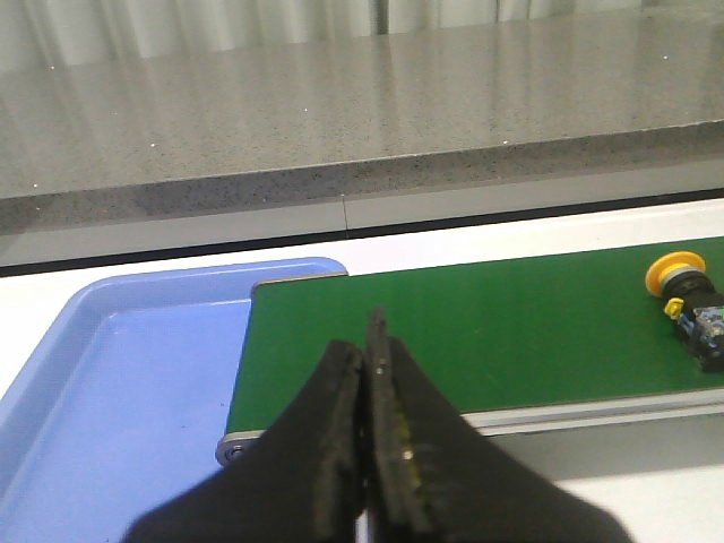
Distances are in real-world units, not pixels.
From pixel 494,431, how far is pixel 670,466? A rough figure will do.
Answer:
0.13 meters
How far off is pixel 370,350 from whoever took this picture? A rough figure will do.
Answer:
0.11 meters
What's the z-distance of pixel 670,466 from the camera? A rough figure will do.
Answer:
0.36 meters
Ranking pixel 686,410 and pixel 429,239 by distance from the camera, which comes out farther?
Answer:
Pixel 429,239
what is distance between pixel 55,195 and pixel 27,474
A rough figure will do.
Answer:
0.30 meters
Give me the depth of pixel 55,195. A rough figure will do.
Answer:
0.59 meters
